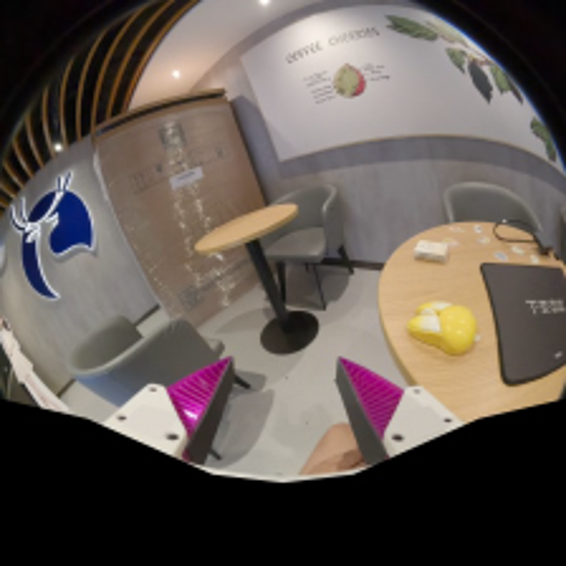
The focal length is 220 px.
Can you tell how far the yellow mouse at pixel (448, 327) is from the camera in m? 0.19
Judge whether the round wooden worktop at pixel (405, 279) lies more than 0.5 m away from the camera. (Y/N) N
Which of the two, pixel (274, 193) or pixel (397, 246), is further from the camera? pixel (274, 193)
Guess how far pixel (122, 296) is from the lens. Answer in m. 2.15
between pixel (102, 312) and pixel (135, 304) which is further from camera pixel (135, 304)
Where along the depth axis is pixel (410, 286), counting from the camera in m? 0.31
